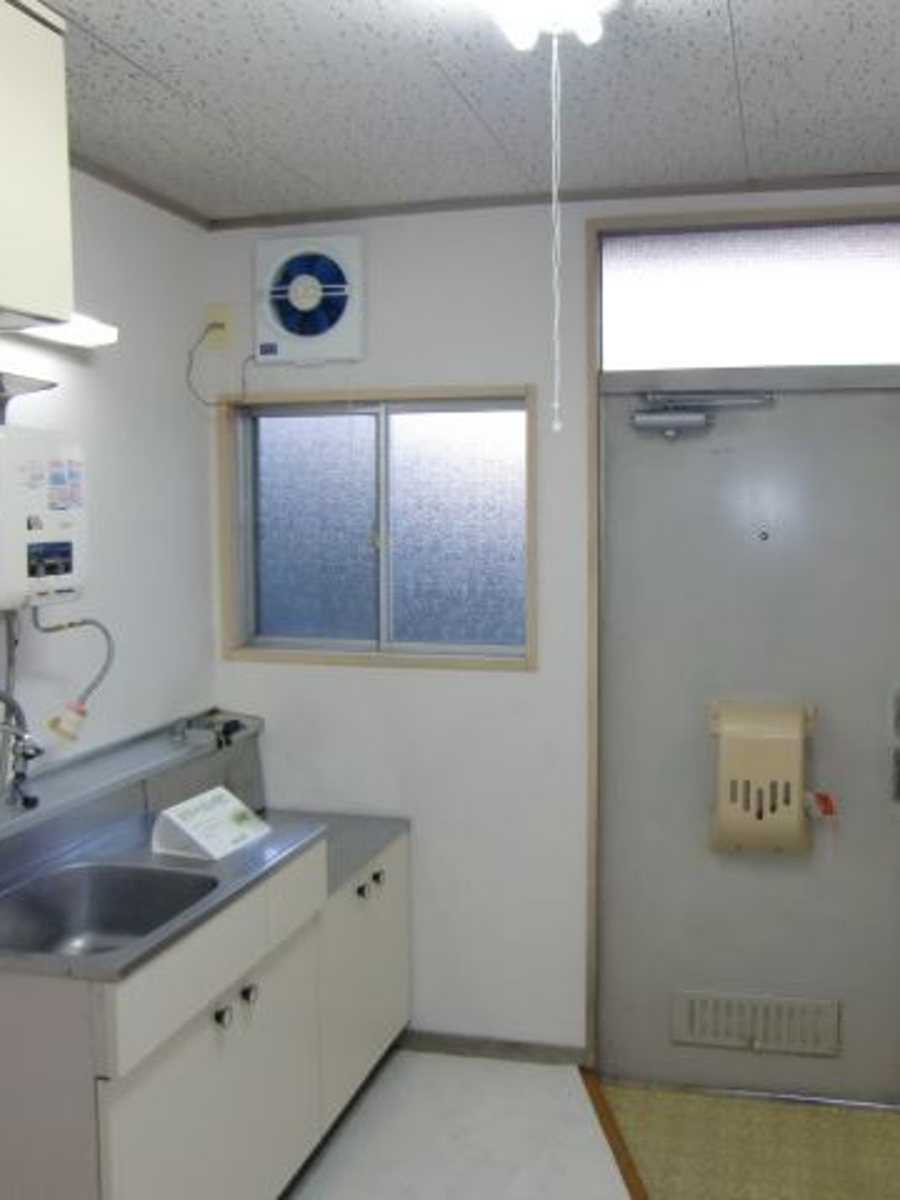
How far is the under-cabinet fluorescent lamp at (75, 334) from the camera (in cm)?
246.1
